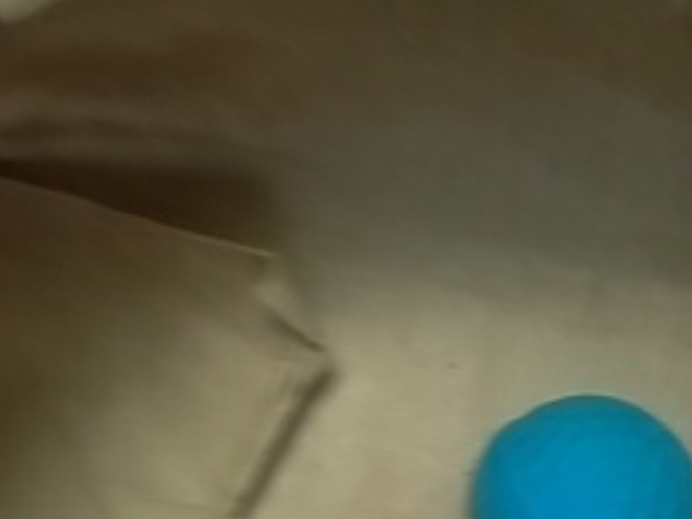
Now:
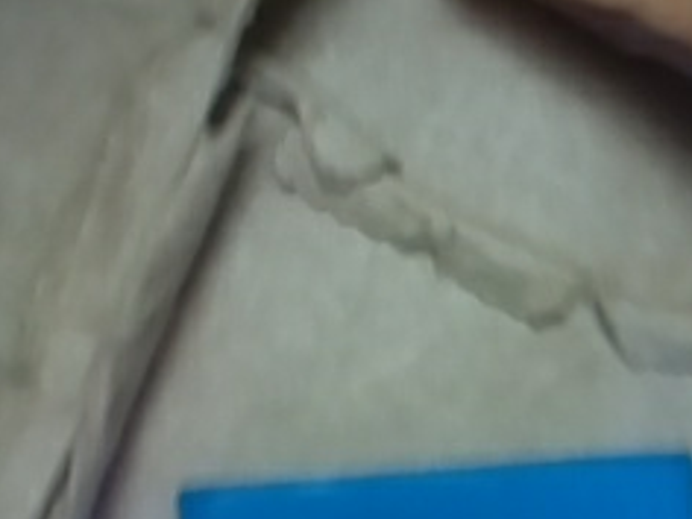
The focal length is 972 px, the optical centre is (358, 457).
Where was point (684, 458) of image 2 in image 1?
out of view
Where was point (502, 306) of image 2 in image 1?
out of view
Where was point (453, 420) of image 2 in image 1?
out of view
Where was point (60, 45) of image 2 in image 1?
out of view
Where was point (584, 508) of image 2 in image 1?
out of view
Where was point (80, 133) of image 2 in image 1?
out of view
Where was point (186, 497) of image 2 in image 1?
out of view
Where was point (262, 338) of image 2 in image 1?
out of view
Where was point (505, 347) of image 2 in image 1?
out of view
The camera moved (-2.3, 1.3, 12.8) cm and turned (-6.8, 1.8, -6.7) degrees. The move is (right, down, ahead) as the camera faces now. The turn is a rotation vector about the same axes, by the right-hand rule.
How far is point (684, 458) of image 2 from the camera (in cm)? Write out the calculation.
Match in image 1: out of view, so can't triangulate
Estimated depth: about 5.5 cm
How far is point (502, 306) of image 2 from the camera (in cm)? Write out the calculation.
Match in image 1: out of view, so can't triangulate
Estimated depth: about 6.7 cm
